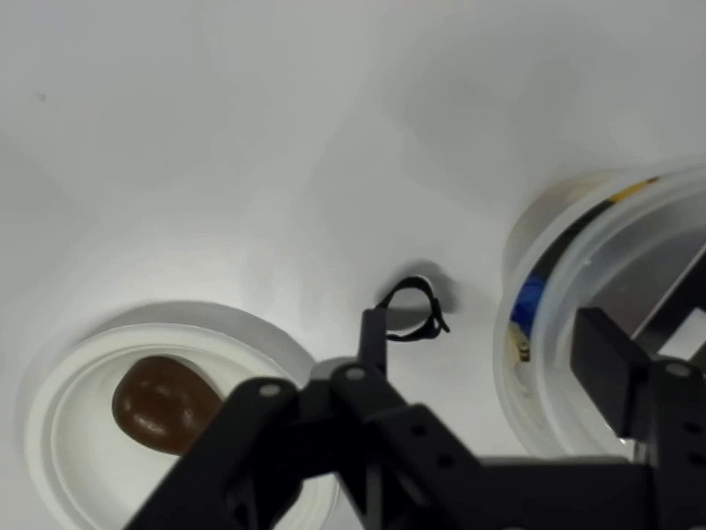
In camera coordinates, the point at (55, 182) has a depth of 242 millimeters.
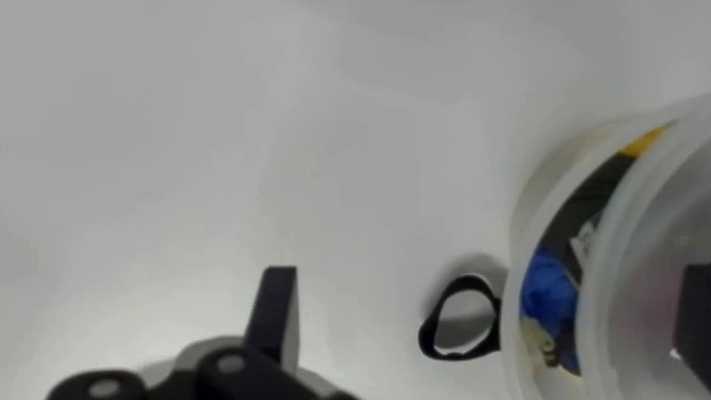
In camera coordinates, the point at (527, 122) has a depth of 239 millimeters.
